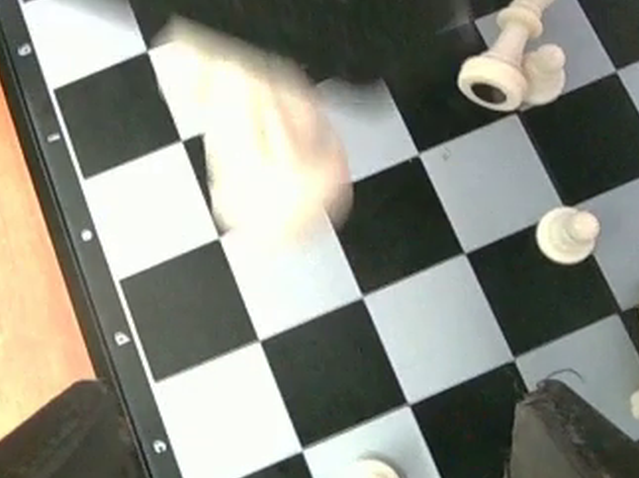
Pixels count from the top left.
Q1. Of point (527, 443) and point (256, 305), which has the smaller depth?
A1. Point (527, 443).

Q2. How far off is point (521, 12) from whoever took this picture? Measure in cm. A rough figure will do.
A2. 22 centimetres.

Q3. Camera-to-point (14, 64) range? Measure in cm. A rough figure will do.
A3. 24 centimetres.

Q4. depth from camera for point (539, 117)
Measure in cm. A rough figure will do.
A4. 23 centimetres.

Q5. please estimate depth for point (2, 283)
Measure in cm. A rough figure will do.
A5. 24 centimetres.

